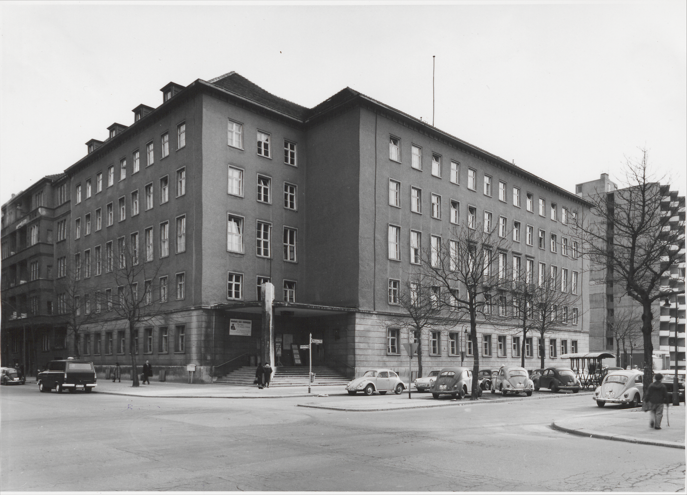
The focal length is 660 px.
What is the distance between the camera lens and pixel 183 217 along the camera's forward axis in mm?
45219

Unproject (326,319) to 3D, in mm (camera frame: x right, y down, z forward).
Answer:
(-1228, 5063, 46500)

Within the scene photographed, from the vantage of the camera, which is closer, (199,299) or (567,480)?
(567,480)

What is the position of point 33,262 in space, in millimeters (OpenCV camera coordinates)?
(-31956, 1501, 68000)

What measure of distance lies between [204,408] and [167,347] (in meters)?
24.0

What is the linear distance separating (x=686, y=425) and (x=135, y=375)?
34.3 m

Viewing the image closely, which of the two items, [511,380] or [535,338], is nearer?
[511,380]

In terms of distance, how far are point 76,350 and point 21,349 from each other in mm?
16234

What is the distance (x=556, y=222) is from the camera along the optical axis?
223ft

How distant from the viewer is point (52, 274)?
6519 centimetres

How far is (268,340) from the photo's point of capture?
132 feet

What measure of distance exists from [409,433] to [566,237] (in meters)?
58.2

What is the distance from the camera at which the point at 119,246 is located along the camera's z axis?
51688 mm

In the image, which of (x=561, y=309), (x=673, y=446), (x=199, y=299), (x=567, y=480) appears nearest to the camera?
(x=567, y=480)

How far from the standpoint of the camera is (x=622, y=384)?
82.1 ft

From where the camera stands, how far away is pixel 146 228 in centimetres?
4947

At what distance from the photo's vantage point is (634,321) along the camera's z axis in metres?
72.6

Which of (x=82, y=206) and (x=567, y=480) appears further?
(x=82, y=206)

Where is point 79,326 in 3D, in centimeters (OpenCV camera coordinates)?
(-2160, 646, 5394)

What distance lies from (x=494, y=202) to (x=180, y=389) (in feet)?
112

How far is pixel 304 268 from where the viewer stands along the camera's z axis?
4934cm

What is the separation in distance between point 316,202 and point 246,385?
1583 centimetres

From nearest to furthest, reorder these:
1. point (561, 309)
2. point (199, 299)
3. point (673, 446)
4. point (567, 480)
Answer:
point (567, 480) → point (673, 446) → point (199, 299) → point (561, 309)
